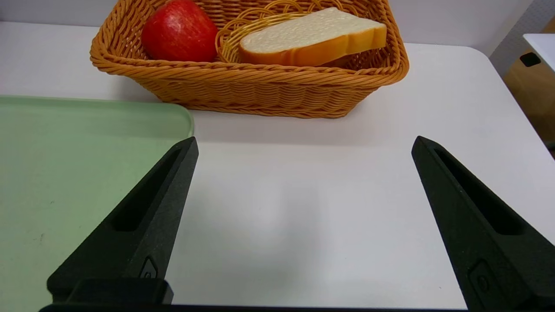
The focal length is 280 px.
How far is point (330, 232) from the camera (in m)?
0.256
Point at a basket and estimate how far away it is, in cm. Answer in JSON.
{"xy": [269, 90], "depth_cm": 28.1}
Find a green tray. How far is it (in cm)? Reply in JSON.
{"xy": [83, 145], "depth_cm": 29.7}
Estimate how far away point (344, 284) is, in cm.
22.9
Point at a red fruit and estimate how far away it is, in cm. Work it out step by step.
Location: (180, 30)
Opposite edges: (143, 28), (217, 31)
Span in pixels = √((217 − 143)² + (31 − 28)²) = 74 px
Real span ≈ 7.5 cm
Distance from the camera = focal length × real span / span in pixels = 280 × 7.5 / 74 = 28.4 cm
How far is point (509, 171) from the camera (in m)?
0.310
